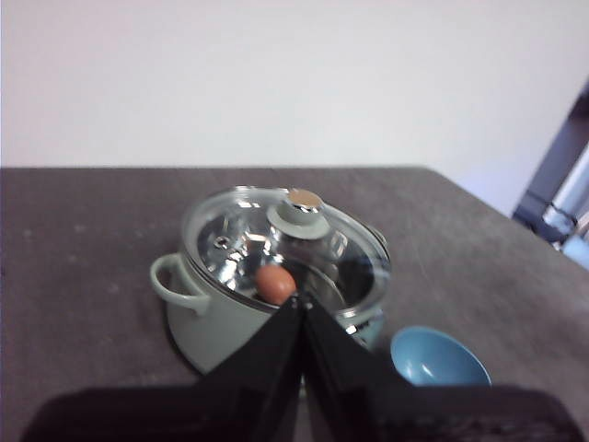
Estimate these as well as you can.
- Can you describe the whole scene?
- A pale pot with side handles and a transparent lid sits on a dark brown surface, and a rounded reddish-brown item is visible at the lid. A blue bowl lies to the right of the pot, and the dark jaws of a gripper reach in from the bottom edge. Behind the surface is a plain, light-colored wall.
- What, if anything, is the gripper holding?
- The gripper doesn't appear to be holding anything.
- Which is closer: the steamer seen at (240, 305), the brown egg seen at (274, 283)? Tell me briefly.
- That's the steamer.
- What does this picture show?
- A light-colored pot with a glass lid and a reddish-brown egg-shaped item stands on a dark surface beside a blue bowl, with a dark gripper in the foreground.
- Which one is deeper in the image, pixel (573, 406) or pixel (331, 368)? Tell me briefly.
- Pixel (573, 406), it's more distant.
